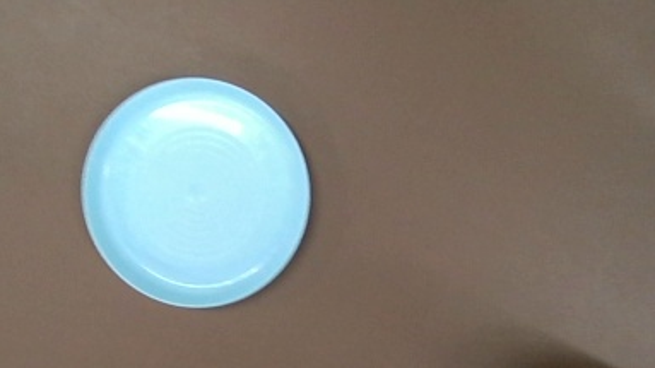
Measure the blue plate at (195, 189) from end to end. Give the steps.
Actual size ≈ 18.9 cm
Opposite edges: (113, 110), (278, 275)
Size in pixels = √((278 − 113)² + (275 − 110)²) = 233 px
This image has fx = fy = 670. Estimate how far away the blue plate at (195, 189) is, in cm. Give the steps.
Distance from the camera = focal length × actual size ÷ size in pixels = 670 × 18.9 ÷ 233 = 54.3 cm
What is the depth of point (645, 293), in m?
0.55
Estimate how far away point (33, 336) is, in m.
0.58
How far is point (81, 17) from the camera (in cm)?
54.2
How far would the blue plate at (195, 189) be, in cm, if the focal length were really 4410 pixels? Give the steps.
Distance from the camera = focal length × actual size ÷ size in pixels = 4410 × 18.9 ÷ 233 = 357.7 cm
